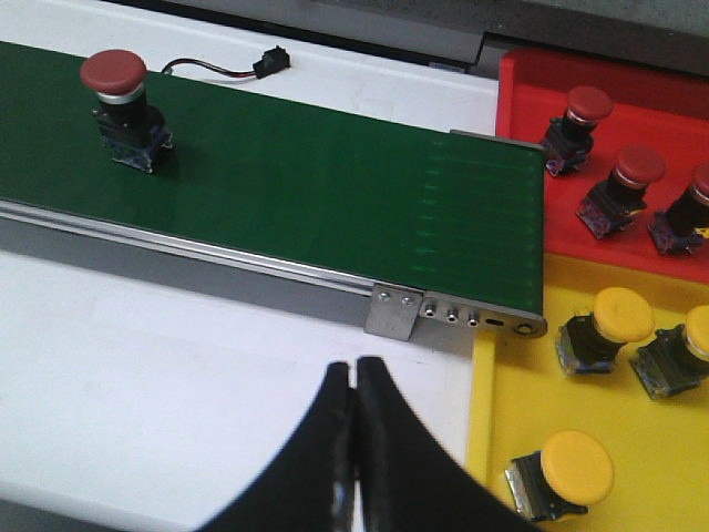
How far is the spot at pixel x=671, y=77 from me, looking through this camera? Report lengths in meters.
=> Approximately 0.537m
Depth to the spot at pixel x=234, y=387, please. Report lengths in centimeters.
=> Approximately 37.7cm
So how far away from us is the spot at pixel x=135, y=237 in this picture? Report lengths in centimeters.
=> Approximately 36.4cm
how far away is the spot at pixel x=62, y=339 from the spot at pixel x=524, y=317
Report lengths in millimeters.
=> Approximately 315mm
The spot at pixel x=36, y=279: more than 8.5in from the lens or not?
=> Yes
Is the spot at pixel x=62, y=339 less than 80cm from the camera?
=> Yes
